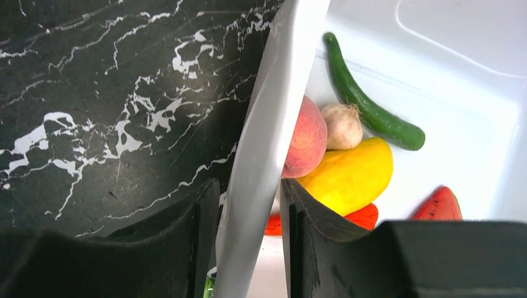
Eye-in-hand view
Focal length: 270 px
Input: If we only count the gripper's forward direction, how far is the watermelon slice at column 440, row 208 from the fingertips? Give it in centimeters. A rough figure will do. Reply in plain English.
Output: The approach depth from the fingertips to the watermelon slice at column 440, row 208 is about 7 cm.
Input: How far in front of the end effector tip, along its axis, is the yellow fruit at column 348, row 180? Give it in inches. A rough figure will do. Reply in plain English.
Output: Projected onto the approach axis, the distance from the fingertips to the yellow fruit at column 348, row 180 comes to 2 in.
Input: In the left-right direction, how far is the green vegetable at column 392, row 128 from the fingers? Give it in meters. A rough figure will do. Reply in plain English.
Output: Lining my fingers up with the green vegetable at column 392, row 128 takes a sideways move of 0.14 m to the right.
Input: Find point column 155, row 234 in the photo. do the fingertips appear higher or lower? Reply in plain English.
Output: In the photo, the fingertips appear higher than point column 155, row 234.
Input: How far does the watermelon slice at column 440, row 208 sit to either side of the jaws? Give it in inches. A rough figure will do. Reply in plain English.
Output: Taken left-right from the claw, the watermelon slice at column 440, row 208 is located 9 in to the right.
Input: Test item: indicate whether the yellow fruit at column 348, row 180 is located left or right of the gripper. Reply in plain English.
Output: Relative to my fingers, the yellow fruit at column 348, row 180 is on my right.
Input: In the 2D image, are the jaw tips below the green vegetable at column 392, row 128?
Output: Yep.
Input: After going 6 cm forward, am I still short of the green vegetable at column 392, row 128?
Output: Yep
